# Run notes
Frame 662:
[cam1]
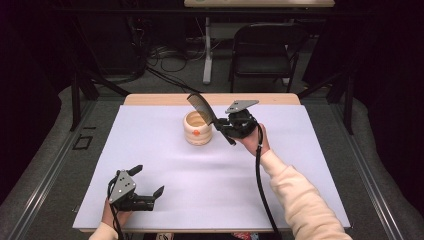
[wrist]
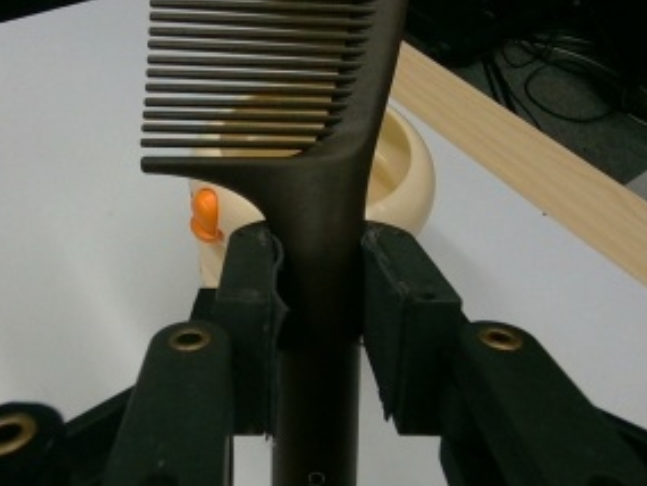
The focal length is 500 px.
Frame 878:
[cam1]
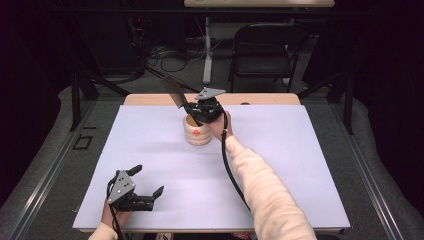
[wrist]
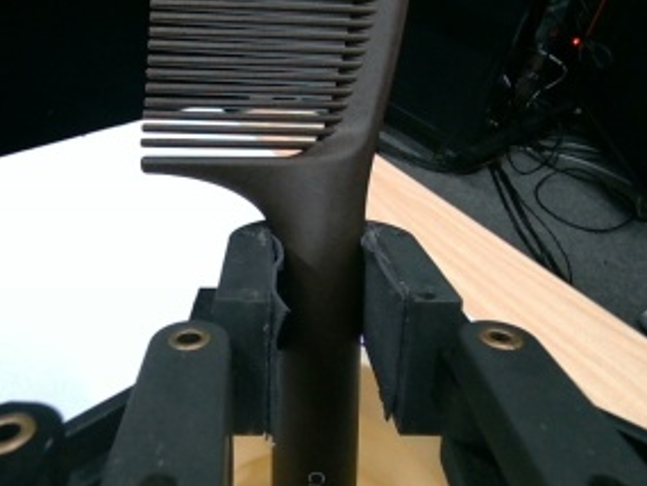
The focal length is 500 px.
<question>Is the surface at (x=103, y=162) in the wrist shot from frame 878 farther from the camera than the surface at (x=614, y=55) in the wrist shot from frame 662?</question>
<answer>no</answer>
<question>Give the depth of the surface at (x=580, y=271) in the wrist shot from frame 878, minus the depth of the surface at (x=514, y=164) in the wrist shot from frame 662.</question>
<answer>923 millimeters</answer>
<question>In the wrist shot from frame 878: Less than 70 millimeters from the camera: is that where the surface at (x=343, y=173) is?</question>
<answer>no</answer>
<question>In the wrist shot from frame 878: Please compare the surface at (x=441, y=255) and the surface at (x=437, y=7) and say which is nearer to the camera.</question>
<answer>the surface at (x=441, y=255)</answer>
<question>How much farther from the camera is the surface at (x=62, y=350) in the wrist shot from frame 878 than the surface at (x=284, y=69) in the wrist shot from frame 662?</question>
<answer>143 millimeters</answer>
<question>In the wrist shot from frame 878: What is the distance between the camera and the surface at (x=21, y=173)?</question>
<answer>341 millimeters</answer>
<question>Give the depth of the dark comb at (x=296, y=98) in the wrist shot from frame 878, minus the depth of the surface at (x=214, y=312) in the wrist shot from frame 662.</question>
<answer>22 millimeters</answer>
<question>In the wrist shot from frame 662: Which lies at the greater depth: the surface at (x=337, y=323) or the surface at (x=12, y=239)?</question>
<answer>the surface at (x=12, y=239)</answer>
